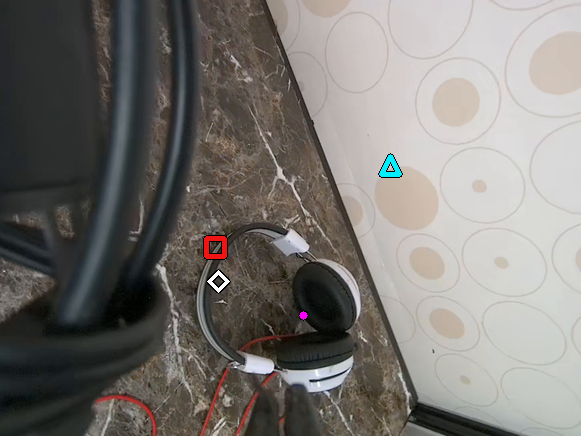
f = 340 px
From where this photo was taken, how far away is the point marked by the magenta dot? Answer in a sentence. The z-distance from the camera to the point marked by the magenta dot is 0.492 m.
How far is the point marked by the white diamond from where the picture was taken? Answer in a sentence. Along the camera's viewing axis, the point marked by the white diamond is 0.421 m out.
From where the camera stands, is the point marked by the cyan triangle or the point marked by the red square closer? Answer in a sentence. The point marked by the cyan triangle and the point marked by the red square differ in depth, and the closer of them is the point marked by the red square.
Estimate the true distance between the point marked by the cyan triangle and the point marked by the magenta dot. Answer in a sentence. The distance of the point marked by the cyan triangle from the point marked by the magenta dot is about 0.257 m.
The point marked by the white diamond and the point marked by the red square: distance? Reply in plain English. Straight-line distance, the point marked by the white diamond to the point marked by the red square: 0.041 m.
